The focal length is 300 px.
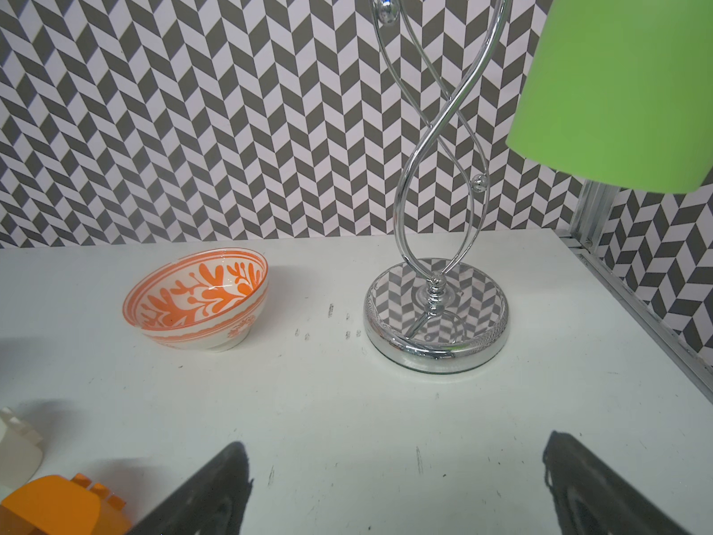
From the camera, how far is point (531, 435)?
19.5cm

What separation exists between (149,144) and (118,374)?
11.72 inches

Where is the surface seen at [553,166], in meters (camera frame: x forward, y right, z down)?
(0.116, 0.079, -0.038)

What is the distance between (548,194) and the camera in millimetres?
418

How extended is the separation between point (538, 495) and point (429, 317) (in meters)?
0.136

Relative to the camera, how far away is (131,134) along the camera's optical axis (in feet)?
1.391

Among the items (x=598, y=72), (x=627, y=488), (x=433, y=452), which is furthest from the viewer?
(x=433, y=452)

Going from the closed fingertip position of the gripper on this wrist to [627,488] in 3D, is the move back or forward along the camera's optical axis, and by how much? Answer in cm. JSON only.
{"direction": "back", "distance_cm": 1.8}

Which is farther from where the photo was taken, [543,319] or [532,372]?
[543,319]

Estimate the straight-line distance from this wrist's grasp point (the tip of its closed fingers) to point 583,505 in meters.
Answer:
0.050

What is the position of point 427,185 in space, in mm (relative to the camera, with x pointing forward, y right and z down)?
(423, 104, -107)

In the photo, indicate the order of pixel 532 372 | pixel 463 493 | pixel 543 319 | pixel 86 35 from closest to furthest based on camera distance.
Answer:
pixel 463 493 < pixel 532 372 < pixel 543 319 < pixel 86 35

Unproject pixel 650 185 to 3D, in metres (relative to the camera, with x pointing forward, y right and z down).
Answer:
(0.100, 0.104, -0.027)

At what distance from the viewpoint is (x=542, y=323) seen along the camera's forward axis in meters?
0.276

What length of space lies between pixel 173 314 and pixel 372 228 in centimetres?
27.6

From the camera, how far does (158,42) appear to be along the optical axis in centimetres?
37.4

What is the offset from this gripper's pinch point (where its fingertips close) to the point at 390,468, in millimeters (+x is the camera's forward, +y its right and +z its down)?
(95, 10, 66)

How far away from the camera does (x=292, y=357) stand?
0.877 feet

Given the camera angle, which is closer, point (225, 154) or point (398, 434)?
point (398, 434)

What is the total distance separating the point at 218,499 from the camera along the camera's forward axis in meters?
0.077

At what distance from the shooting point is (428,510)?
6.56 inches

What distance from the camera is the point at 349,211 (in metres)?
0.450

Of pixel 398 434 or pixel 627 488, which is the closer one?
pixel 627 488

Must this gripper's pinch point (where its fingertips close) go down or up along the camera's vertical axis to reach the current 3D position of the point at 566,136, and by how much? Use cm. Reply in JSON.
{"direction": "up", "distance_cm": 10.1}

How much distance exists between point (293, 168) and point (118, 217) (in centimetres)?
28.2

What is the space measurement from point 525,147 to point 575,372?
199mm

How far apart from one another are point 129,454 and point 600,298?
432 mm
